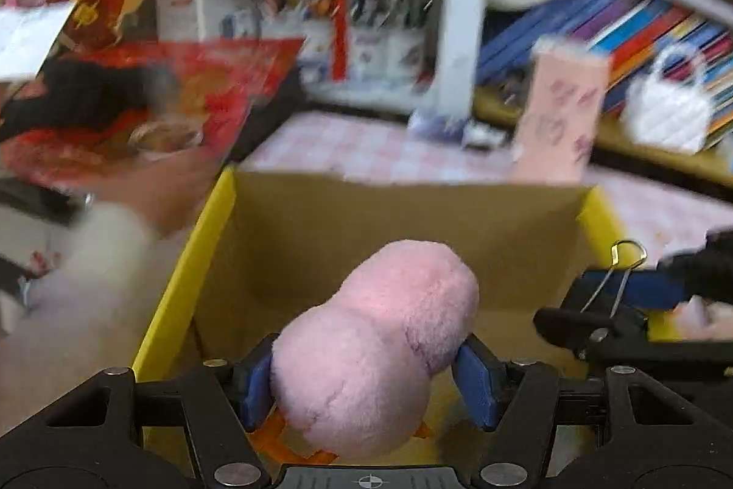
(1) What's the minimum gripper opening that fits around the pink plush toy at 355,365?
a: 0.025m
b: 0.041m
Solution: b
(2) As seen in the photo, which lies farther from the camera: the white quilted bag at 666,114 or the pink plush toy at 355,365?
a: the white quilted bag
b: the pink plush toy
Solution: a
